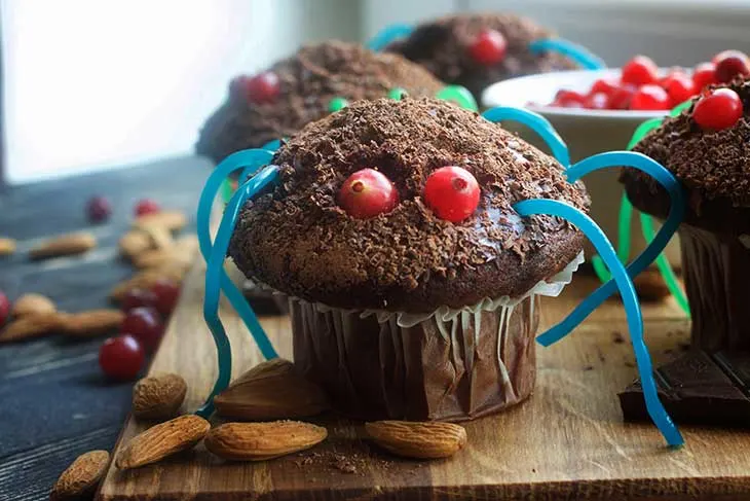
need width of the chocolate muffin at (411, 258)
Report lengths in cm. A rough figure will do. Just the number.
7

Work out which of the background muffin at (304, 95) and the chocolate muffin at (411, 258) is closer to the camera.
chocolate muffin

